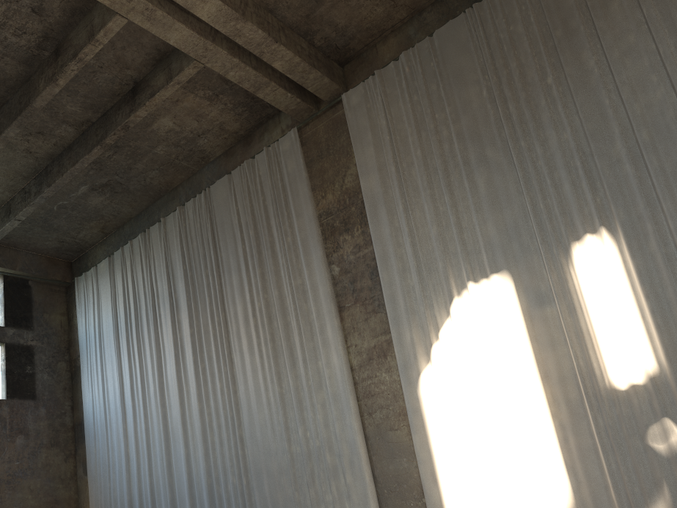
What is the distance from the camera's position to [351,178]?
1157 centimetres

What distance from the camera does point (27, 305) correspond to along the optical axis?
15748 millimetres

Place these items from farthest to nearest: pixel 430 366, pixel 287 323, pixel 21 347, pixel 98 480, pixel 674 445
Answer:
pixel 21 347
pixel 98 480
pixel 287 323
pixel 430 366
pixel 674 445

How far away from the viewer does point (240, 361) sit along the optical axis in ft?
39.3

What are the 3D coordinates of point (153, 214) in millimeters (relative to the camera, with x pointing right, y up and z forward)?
(-4270, 891, 15069)

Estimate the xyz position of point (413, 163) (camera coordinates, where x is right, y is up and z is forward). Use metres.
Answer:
(1.20, 1.43, 10.66)

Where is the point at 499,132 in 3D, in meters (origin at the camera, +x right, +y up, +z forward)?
(2.34, 1.75, 9.78)

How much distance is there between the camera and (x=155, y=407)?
43.5 ft

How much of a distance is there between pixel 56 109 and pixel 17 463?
7.78 meters

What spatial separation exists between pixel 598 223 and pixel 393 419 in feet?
13.4

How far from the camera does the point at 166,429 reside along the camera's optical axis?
12.9 meters

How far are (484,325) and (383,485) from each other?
2.97m

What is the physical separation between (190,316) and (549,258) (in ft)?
24.5

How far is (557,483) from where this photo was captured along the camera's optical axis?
26.2 ft

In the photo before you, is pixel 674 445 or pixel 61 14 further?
pixel 61 14

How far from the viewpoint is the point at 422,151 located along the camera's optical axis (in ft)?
34.7

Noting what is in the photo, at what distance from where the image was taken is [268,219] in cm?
1242

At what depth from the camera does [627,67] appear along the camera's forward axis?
8859 millimetres

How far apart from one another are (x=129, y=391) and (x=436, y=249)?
789cm

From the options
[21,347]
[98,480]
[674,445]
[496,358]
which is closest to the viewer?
[674,445]

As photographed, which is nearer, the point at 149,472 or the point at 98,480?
the point at 149,472

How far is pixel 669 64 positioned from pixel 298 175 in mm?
6149
